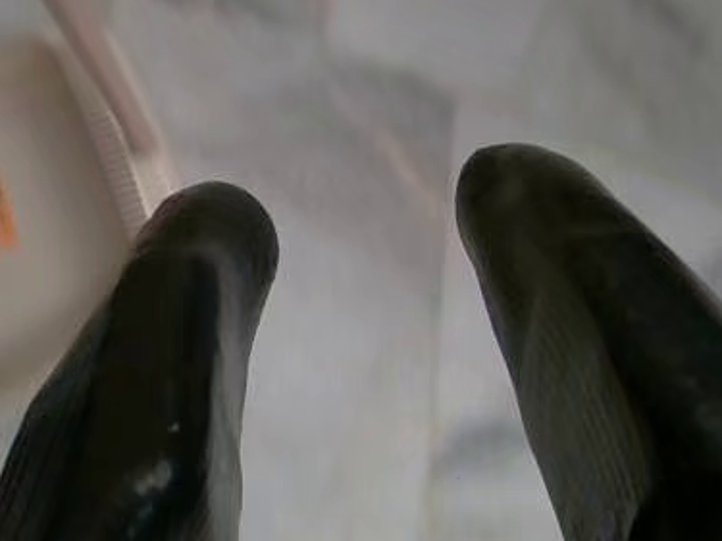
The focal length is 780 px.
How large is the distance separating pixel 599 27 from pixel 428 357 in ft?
1.309

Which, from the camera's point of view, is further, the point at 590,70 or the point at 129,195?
the point at 590,70

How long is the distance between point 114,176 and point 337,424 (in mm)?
271

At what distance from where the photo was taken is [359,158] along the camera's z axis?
0.698m

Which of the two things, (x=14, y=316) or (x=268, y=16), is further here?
(x=268, y=16)

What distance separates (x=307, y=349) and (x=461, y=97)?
286 millimetres

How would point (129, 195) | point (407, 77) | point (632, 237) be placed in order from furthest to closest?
point (407, 77) > point (129, 195) > point (632, 237)

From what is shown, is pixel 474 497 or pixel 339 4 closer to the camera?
pixel 474 497

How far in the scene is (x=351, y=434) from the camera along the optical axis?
65.2cm

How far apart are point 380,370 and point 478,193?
575mm

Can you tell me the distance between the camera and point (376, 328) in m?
0.671

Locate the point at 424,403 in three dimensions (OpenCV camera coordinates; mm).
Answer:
(52, 110, 668)

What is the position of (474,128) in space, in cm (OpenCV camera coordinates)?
(10.7, -13.5, 73.8)

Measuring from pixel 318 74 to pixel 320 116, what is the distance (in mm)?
46

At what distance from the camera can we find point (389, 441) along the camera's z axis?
0.657 m

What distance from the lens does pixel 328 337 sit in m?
0.661

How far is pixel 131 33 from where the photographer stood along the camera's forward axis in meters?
0.693

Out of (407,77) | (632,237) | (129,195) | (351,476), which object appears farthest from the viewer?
(407,77)

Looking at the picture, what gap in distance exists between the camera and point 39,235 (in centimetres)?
61.3

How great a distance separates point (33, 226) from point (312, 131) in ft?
0.841

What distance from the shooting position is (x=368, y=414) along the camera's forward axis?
657mm

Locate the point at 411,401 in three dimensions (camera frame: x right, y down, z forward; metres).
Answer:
(0.040, 0.108, 0.666)

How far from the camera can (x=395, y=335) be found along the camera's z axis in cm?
67.3
